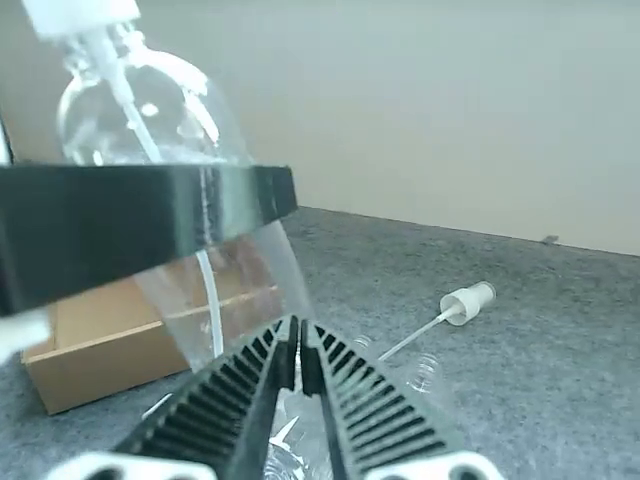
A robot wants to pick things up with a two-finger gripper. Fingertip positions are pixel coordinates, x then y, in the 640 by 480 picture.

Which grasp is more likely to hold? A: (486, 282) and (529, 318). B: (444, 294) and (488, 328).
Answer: B

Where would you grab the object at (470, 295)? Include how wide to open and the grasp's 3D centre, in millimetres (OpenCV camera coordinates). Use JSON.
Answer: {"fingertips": [[438, 287], [509, 335]], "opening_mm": 66, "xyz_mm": [100, 49, 324]}

